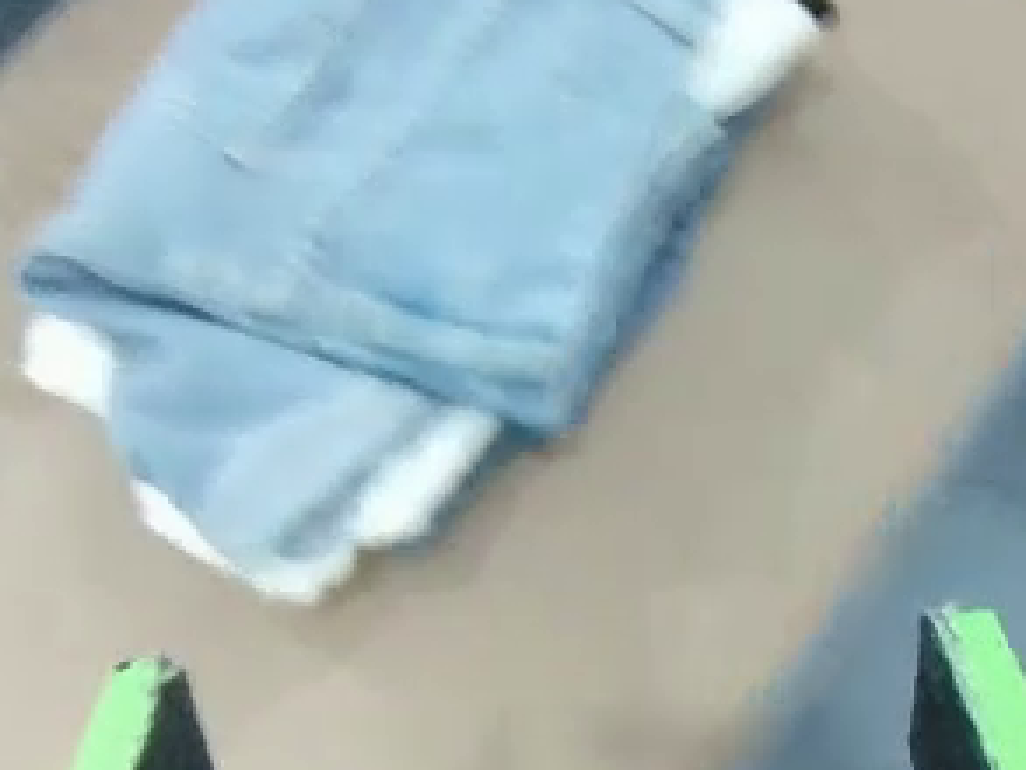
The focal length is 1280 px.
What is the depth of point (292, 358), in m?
0.389
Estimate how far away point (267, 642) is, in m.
0.439
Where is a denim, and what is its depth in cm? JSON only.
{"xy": [400, 180], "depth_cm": 41.0}
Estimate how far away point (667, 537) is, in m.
0.448
